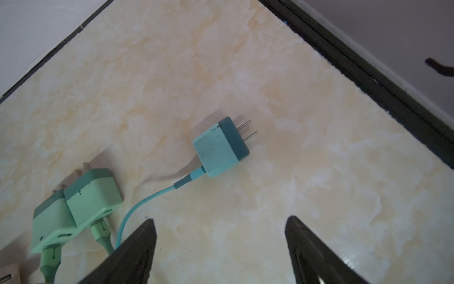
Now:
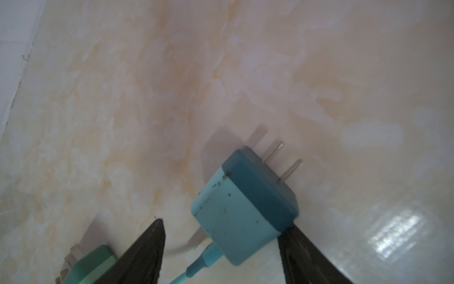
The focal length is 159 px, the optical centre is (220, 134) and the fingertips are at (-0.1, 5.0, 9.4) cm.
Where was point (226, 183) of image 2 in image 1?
[218, 130]
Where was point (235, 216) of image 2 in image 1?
[217, 147]
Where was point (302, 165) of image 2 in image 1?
[256, 134]
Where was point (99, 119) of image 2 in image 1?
[133, 83]
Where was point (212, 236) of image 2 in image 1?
[201, 157]
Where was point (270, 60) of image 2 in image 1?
[249, 78]
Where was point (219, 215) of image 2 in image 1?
[209, 145]
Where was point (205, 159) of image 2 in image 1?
[203, 123]
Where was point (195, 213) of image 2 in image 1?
[195, 143]
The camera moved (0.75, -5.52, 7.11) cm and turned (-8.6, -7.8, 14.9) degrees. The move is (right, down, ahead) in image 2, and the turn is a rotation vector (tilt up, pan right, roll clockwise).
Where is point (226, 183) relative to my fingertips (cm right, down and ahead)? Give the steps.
Match in image 1: (218, 130)
Lens distortion: small
Corrected for the turn = (218, 130) rotated by (8.6, 7.8, -14.9) degrees = (236, 104)
Shift in y = 104 - 183 = -79 px
Pixels from centre = 104 - 134 = -30 px
Depth = (focal length * move down - pixels from centre * move ahead) / shift = (159 * (-5.52) - (-30) * 7.11) / (-79) = (-877.68 - (-213.3)) / (-79) = -664.38 / (-79) = 8.4 cm
Right of the camera: about 0.3 cm
Down from the camera: about 2.4 cm
From the fingertips = (right, down, depth) - fingertips = (0.3, 2.4, 8.4) - (-0.1, 5.0, 9.4) = (0.4, -2.6, -1.0) cm
Is that point where the fingertips would close? no
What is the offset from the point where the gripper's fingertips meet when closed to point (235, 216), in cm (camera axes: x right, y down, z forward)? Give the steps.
Match in image 1: (217, 147)
Lens distortion: small
Corrected for the turn = (217, 147) rotated by (8.6, 7.8, -14.9) degrees = (239, 121)
Shift in y = 121 - 216 = -95 px
Pixels from centre = 121 - 134 = -13 px
Depth = (focal length * move down - pixels from centre * move ahead) / shift = (159 * (-5.52) - (-13) * 7.11) / (-95) = (-877.68 - (-92.43)) / (-95) = -785.25 / (-95) = 8.3 cm
Right of the camera: about 0.8 cm
Down from the camera: about 4.0 cm
From the fingertips = (right, down, depth) - fingertips = (0.8, 4.0, 8.3) - (-0.1, 5.0, 9.4) = (0.9, -1.0, -1.1) cm
Is that point where the fingertips would close? maybe
